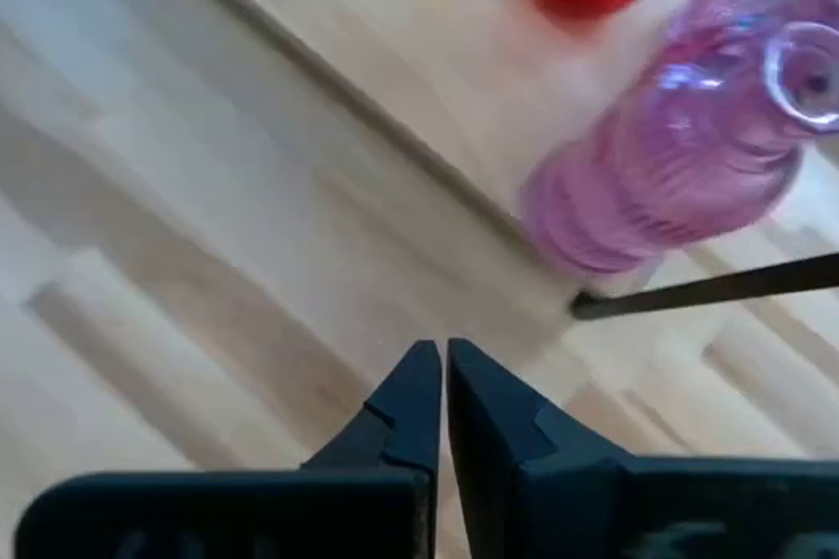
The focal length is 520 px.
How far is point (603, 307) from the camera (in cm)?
25.5
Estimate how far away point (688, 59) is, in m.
0.167
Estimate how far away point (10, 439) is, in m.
0.250
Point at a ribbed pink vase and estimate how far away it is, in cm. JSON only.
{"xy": [677, 172], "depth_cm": 16.3}
